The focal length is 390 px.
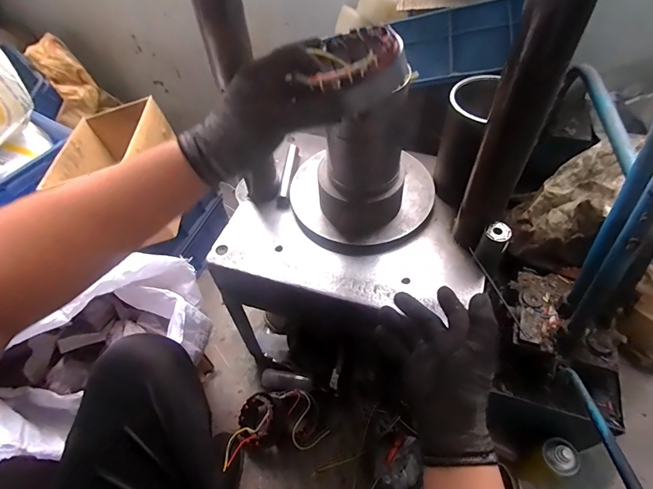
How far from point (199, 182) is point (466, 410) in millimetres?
330

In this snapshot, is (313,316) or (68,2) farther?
(68,2)

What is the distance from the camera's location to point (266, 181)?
0.75 meters

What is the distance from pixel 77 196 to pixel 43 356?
53.2cm

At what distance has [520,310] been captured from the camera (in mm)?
683

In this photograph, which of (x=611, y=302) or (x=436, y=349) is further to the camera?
(x=611, y=302)

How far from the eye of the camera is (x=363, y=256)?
2.205 feet

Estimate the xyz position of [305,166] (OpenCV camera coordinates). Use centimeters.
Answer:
(-4.2, -15.3, 77.7)

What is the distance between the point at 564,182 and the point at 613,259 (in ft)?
0.93

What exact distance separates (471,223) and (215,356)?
0.73 meters

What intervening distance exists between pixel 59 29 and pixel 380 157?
140.8 cm

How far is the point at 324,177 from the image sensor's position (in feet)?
2.17

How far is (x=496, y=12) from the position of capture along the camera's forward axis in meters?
0.66

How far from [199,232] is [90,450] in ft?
2.31

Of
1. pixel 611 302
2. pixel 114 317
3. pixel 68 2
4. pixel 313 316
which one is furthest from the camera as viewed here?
pixel 68 2

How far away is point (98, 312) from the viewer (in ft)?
2.62

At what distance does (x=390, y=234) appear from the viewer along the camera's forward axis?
2.200 ft

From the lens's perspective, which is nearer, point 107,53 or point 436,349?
point 436,349

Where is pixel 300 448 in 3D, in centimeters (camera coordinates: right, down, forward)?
(-5.8, 45.0, 86.1)

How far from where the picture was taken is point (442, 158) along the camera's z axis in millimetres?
705

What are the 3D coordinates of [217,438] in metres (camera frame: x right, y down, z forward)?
(-0.250, 0.444, 0.896)

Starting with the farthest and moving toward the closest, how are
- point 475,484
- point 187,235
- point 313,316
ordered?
point 187,235 → point 313,316 → point 475,484

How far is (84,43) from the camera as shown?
138.4cm
